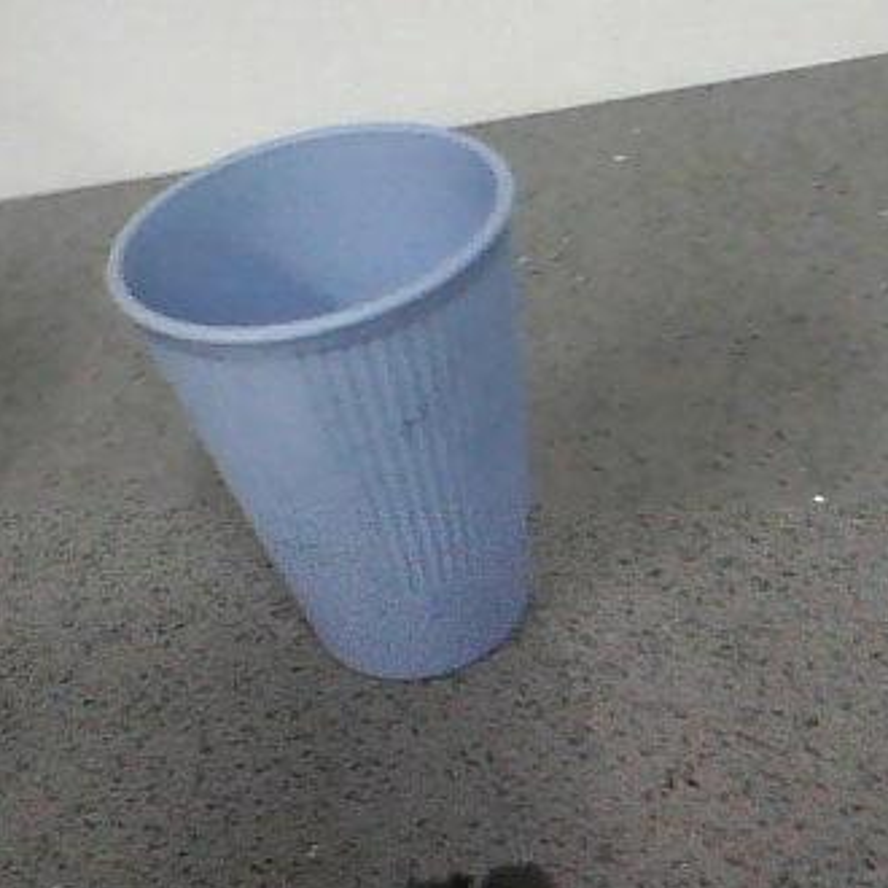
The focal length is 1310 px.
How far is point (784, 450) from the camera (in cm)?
35.6
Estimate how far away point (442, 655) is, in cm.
31.1
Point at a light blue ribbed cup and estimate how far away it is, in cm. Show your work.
Position in the image: (316, 286)
Opposite edges: (260, 147), (528, 595)
Size in pixels = √((528 - 260)² + (595 - 147)²) = 522 px
Physical size ≈ 11.8 cm
Depth = focal length × physical size / size in pixels = 1310 × 11.8 / 522 = 29.6 cm
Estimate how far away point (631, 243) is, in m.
0.448
